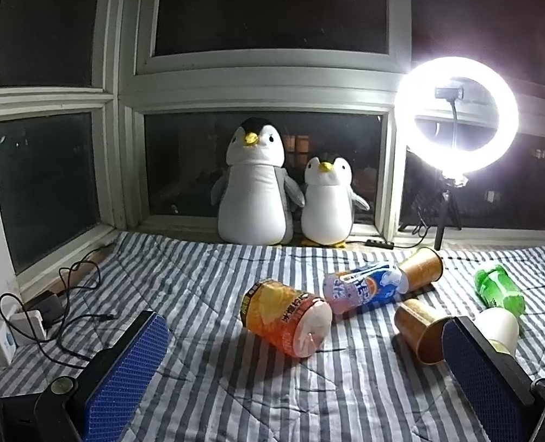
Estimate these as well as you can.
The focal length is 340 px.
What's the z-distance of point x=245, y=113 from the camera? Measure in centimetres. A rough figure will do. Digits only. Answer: 83
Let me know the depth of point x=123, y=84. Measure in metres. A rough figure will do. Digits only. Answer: 0.79
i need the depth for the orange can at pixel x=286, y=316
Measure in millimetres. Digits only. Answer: 396
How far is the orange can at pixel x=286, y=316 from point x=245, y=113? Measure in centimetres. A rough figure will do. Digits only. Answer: 59
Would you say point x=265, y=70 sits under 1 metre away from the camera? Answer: yep
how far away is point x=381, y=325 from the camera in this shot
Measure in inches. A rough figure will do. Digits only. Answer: 19
